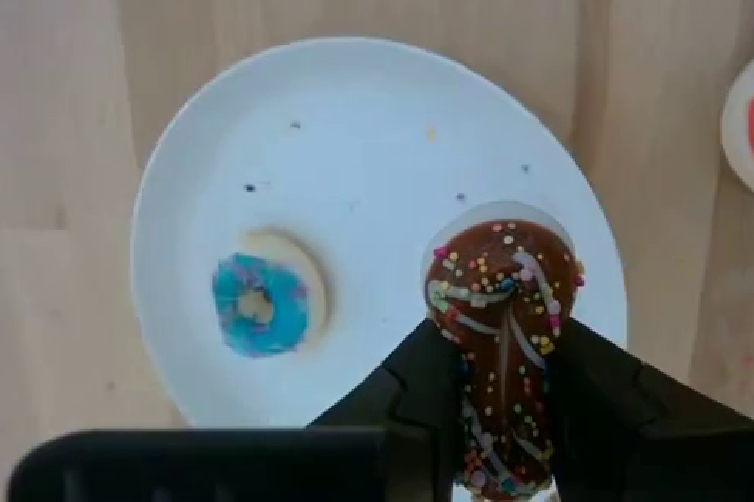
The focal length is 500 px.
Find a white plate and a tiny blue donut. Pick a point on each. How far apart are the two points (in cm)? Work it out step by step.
White plate: pixel (351, 124), depth ≈ 18.3 cm
Tiny blue donut: pixel (258, 291), depth ≈ 19.1 cm
Offset across the image ≈ 7.2 cm
Depth offset = 19.1 - 18.3 = 0.8 cm
Total distance = sqrt(offset across the image^2 + depth offset^2) = sqrt(7.2^2 + 0.8^2) = 7.2 cm
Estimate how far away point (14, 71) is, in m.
0.227
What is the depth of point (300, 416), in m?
0.221
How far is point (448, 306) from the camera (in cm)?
8.5
